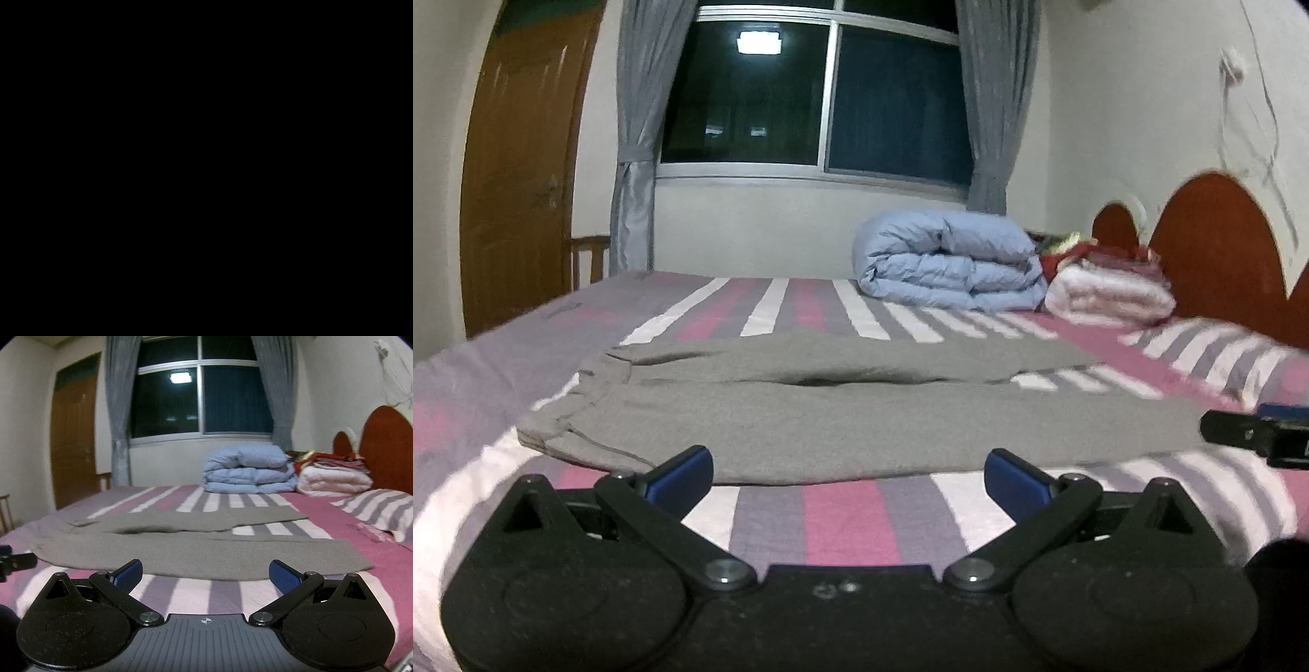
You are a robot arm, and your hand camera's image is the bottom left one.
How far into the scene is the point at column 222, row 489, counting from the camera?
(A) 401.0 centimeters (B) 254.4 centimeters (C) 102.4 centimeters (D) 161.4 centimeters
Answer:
(C) 102.4 centimeters
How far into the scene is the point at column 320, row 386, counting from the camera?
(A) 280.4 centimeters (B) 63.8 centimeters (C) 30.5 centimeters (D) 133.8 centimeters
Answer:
(D) 133.8 centimeters
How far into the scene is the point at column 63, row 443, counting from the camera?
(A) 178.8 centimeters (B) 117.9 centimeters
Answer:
(A) 178.8 centimeters
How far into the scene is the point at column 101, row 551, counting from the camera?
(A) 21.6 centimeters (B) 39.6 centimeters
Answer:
(B) 39.6 centimeters
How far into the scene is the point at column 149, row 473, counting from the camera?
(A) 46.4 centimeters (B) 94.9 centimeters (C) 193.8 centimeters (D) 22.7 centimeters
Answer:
(C) 193.8 centimeters
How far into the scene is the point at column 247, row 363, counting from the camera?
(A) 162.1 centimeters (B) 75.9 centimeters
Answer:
(A) 162.1 centimeters
